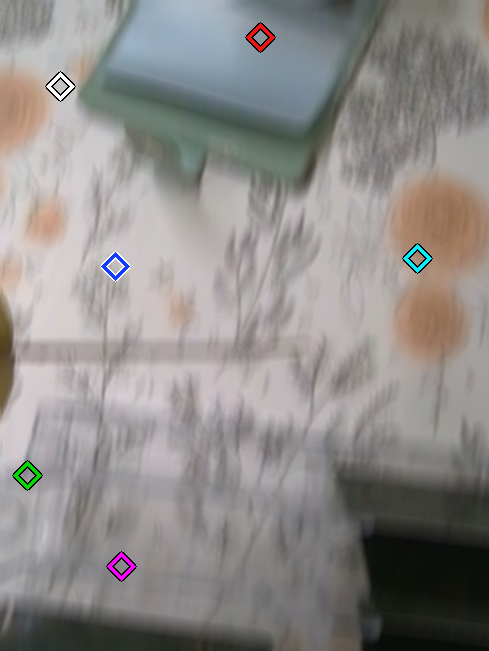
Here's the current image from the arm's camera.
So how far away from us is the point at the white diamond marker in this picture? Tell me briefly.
The depth is 286 millimetres.

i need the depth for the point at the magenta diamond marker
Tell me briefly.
It's 232 millimetres away.

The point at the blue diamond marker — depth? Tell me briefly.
The depth is 263 millimetres.

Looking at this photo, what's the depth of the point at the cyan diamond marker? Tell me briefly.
I'd say 262 millimetres.

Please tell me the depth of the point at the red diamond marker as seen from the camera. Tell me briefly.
Estimated at 281 millimetres.

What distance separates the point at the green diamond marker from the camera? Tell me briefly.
Roughly 241 millimetres from the viewpoint.

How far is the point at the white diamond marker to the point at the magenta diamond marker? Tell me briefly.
Close to 204 millimetres.

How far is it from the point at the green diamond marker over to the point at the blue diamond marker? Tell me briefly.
They're about 89 millimetres apart.

